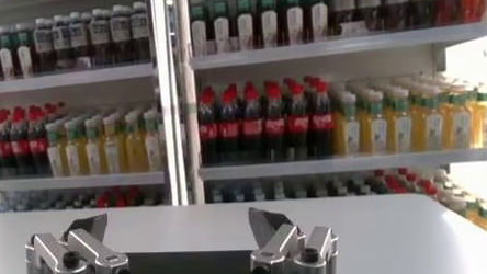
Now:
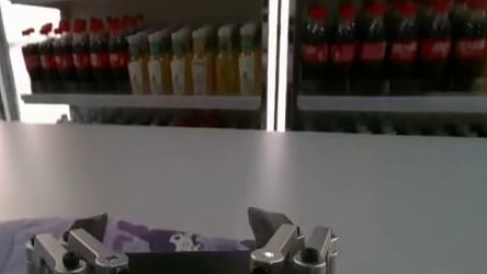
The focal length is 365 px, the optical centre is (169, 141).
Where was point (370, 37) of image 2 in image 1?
[247, 116]
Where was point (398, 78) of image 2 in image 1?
[275, 148]
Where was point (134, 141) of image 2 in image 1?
[32, 225]
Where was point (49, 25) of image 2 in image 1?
out of view
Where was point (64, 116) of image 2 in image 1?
out of view
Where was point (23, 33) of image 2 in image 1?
out of view
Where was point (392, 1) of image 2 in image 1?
[266, 85]
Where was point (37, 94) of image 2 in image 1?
out of view
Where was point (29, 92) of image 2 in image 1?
out of view
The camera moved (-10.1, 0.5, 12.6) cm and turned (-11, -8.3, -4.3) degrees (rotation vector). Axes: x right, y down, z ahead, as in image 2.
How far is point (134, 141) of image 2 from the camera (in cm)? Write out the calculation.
Same point in image 1: (32, 225)
Lens distortion: small
Without the rotation = (32, 225) rotated by (11, 8.3, 4.3) degrees = (89, 144)
Parallax in x = 89 − 134 = -45 px
Pixels from centre = 89 − 169 = -80 px
Depth = (focal length × move right − pixels from centre × move ahead) ÷ parallax = (365 × (-10.1) − (-80) × 12.6) ÷ (-45) = (-3686.5 − (-1008)) ÷ (-45) = -2678.5 ÷ (-45) = 59.5 cm
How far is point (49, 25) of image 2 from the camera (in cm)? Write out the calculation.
Same point in image 1: out of view, so can't triangulate
Estimated depth ≈ 139.5 cm
